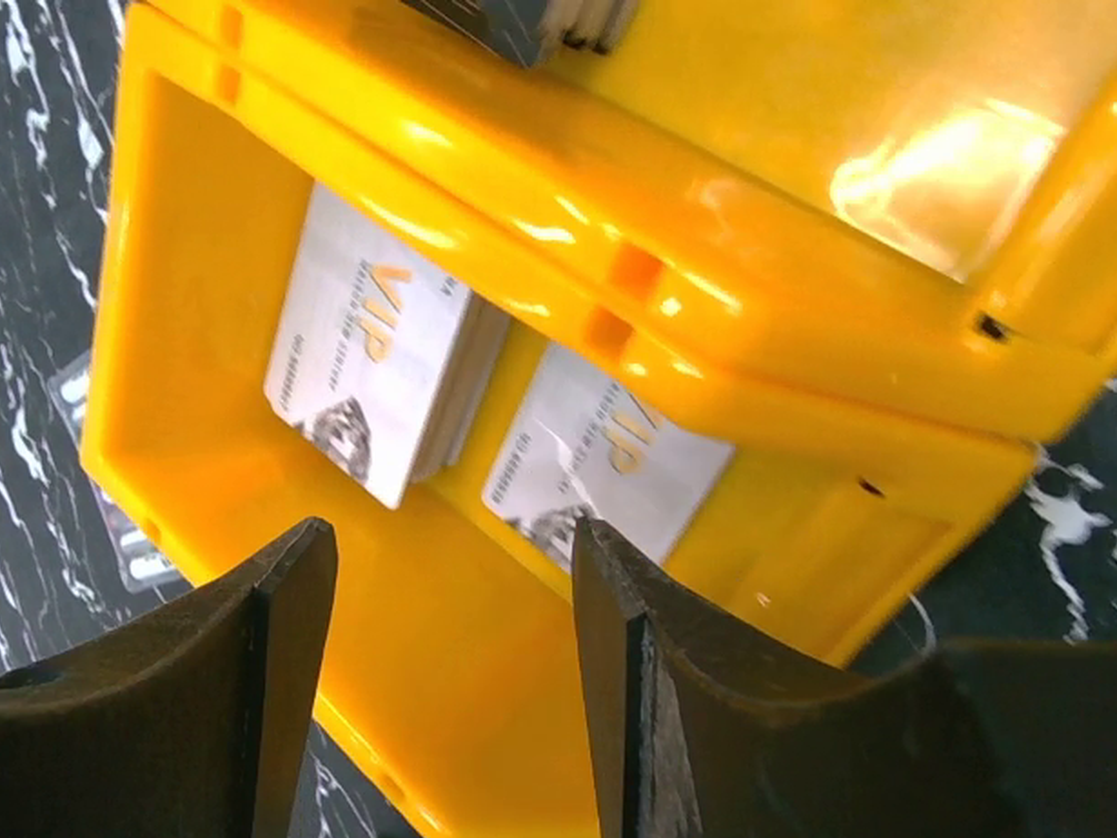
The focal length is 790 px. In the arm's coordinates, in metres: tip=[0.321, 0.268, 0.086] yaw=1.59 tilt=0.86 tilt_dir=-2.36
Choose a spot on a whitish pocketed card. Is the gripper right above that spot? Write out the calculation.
Whitish pocketed card: pixel (598, 458)
Where the gripper would land: (619, 454)
Gap right in the picture ≈ -0.006 m
Gap up in the picture ≈ -0.002 m
Picture right, in the arm's axes = (cos(yaw), sin(yaw)) = (cos(1.59), sin(1.59)) = (-0.019, 1.000)
Picture up, in the arm's axes = (-sin(yaw), cos(yaw)) = (-1.000, -0.019)
Move = gap right * picture right + gap up * picture up = -0.006 * (-0.019, 1.000) + (-0.002) * (-1.000, -0.019) = (0.002, -0.006) m
New position = tip + move = (0.321, 0.268) + (0.002, -0.006) = (0.323, 0.262) m
Length of the move = sqrt(0.002^2 + (-0.006)^2) = 0.006 m
Lined up (within 0.02 m)? 0.006 < 0.02, so yes
